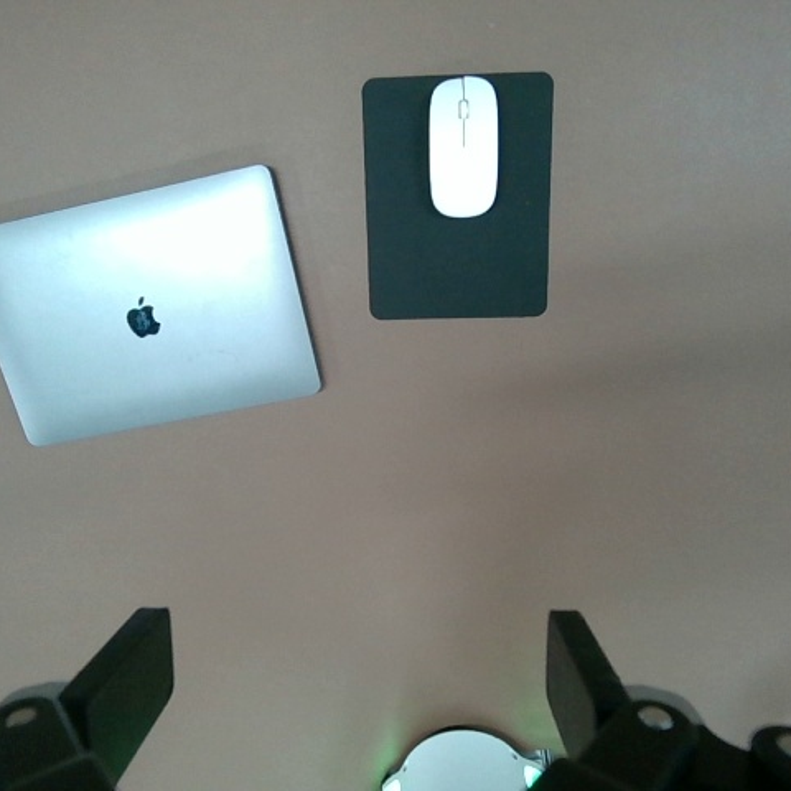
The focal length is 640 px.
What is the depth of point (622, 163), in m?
0.560
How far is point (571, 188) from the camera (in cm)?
56.7
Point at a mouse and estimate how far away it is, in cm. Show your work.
Pixel: (465, 124)
Edges: (463, 76), (463, 216)
Span in the image = 216 - 76 = 140 px
Actual span: about 11.3 cm
Distance = focal length * actual span / span in the image = 640 * 11.3 / 140 = 51.7 cm
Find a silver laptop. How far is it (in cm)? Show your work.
Pixel: (142, 308)
Edges: (112, 200), (163, 420)
Span in the image = sqrt((163 - 112)^2 + (420 - 200)^2) = 226 px
Actual span: about 21.0 cm
Distance = focal length * actual span / span in the image = 640 * 21.0 / 226 = 59.5 cm
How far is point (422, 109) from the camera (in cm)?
55.4
